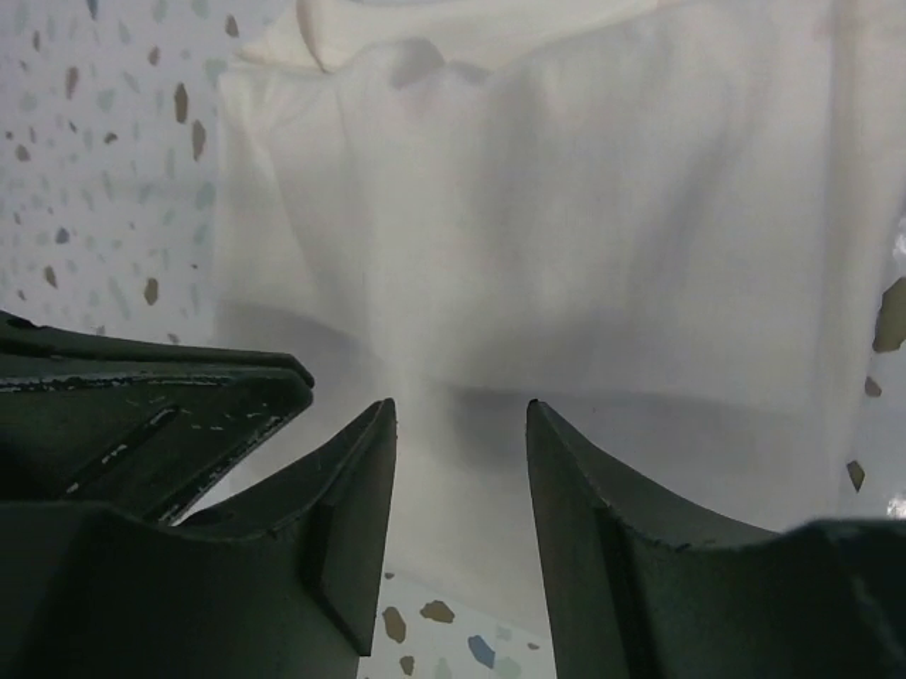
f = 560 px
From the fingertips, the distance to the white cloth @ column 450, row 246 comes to 5.7 centimetres.
